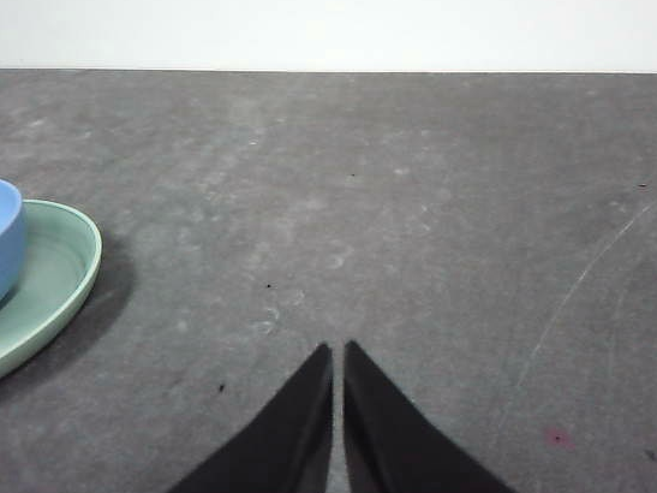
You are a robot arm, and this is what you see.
Calculate the distance from the spot at pixel x=142, y=225 to the spot at pixel x=350, y=300. [meters] Roughly is fine. Format: JSON
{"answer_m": 0.18}

Calculate the distance from the spot at pixel x=199, y=190 to the spot at pixel x=467, y=202. [meters] Roughly is fine. Format: JSON
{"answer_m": 0.22}

Calculate the distance from the spot at pixel x=132, y=334 to the spot at pixel x=59, y=82. [meters] Roughly is fine. Format: JSON
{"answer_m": 0.57}

please estimate depth for the spot at pixel x=467, y=202
[meters] Roughly is fine. Format: JSON
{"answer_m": 0.41}

What's the distance from my viewpoint to the spot at pixel x=142, y=225? [meters] Roughly is fine. Format: JSON
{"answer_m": 0.41}

